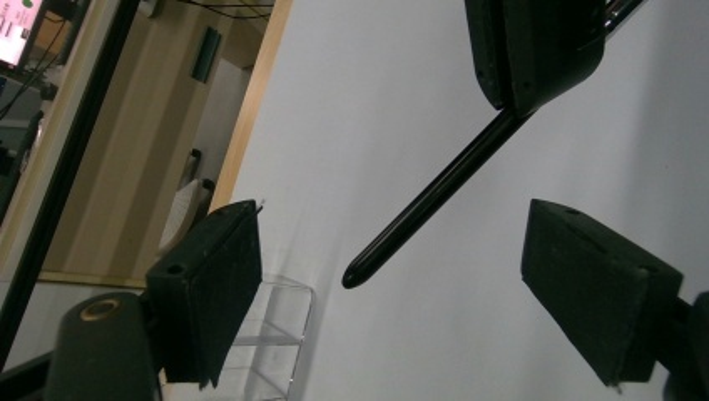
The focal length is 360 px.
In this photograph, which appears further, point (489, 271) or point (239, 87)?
point (239, 87)

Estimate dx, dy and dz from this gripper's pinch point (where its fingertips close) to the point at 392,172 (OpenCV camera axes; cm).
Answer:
(1.8, -2.8, 15.7)

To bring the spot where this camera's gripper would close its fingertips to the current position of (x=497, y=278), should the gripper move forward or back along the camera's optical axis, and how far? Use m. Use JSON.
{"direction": "forward", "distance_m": 0.084}

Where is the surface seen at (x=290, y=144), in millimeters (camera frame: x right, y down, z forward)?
(-67, -58, 376)

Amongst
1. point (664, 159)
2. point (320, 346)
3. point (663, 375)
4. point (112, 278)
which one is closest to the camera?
point (663, 375)

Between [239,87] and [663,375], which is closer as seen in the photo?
[663,375]

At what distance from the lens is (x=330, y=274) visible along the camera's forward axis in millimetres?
285

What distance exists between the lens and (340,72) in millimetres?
349

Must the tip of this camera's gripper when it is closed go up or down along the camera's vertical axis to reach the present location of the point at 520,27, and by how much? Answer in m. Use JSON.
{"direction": "up", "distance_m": 0.049}

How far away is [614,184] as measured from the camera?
172mm

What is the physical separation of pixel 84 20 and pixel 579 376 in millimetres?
1575

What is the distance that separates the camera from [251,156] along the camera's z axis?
42.4cm

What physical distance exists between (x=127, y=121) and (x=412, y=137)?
130.8cm

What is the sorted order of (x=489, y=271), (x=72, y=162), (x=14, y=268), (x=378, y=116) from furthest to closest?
1. (x=14, y=268)
2. (x=72, y=162)
3. (x=378, y=116)
4. (x=489, y=271)

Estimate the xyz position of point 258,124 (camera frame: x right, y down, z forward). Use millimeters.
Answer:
(-116, -91, 434)

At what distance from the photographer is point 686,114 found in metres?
0.161

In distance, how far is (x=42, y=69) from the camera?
1353 mm

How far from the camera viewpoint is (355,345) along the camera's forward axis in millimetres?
250

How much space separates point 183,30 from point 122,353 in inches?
62.29

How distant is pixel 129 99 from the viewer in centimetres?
124.9

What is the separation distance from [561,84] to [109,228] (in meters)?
1.459

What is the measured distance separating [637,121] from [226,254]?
0.639 feet

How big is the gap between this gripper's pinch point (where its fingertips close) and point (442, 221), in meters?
0.125

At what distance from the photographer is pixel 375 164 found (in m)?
0.284

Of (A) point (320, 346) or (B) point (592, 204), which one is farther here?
(A) point (320, 346)

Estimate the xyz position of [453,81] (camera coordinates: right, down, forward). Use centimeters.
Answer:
(6.9, -8.4, 25.4)

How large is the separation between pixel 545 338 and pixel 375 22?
0.290m
